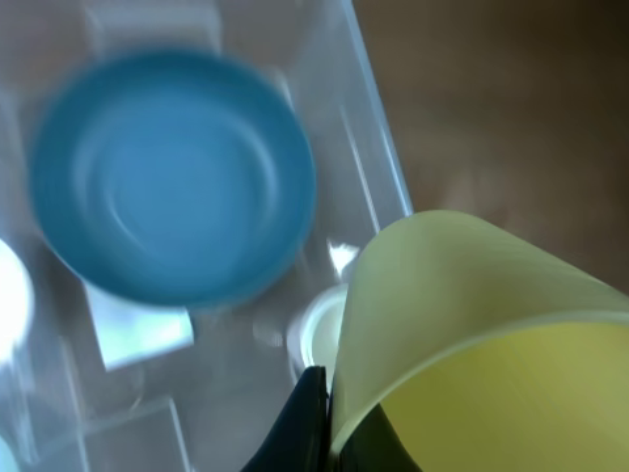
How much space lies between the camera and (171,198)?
360mm

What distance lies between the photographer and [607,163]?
0.58m

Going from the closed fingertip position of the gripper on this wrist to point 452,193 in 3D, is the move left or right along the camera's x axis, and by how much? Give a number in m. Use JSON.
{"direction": "right", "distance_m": 0.155}

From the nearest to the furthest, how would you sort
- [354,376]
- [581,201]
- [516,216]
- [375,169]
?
[354,376] < [375,169] < [516,216] < [581,201]

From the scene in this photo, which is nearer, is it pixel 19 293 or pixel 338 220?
pixel 19 293

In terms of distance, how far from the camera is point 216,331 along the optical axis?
1.231 ft

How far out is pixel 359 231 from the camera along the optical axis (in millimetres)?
437

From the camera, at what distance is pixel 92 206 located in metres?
0.34

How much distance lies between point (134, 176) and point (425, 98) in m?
0.33

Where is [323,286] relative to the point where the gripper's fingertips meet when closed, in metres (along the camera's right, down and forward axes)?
(0.005, 0.015, 0.318)

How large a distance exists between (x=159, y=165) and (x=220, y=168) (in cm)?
5.0

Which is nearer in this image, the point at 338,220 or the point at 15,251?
the point at 15,251

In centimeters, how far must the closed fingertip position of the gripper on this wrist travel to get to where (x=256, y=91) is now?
29.8

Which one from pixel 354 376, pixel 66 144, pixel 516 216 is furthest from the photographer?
pixel 516 216

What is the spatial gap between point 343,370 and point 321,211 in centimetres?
34.7

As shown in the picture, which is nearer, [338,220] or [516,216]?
[338,220]

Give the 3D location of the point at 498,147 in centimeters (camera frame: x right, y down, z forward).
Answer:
(23.1, -11.1, 51.9)

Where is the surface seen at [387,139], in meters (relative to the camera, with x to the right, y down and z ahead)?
(0.081, -0.107, 0.468)

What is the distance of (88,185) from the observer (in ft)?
1.10

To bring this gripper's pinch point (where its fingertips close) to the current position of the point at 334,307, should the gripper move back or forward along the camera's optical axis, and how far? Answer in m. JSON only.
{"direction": "forward", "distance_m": 0.219}

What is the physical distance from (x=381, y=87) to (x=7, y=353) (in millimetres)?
428

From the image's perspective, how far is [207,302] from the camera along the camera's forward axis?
0.32 metres

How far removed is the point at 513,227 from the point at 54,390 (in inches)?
19.13

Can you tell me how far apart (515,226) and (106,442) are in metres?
0.47

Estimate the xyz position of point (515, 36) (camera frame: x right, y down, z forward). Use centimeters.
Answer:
(27.8, -27.6, 56.9)

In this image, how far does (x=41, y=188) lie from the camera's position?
302mm

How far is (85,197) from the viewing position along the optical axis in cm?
33.3
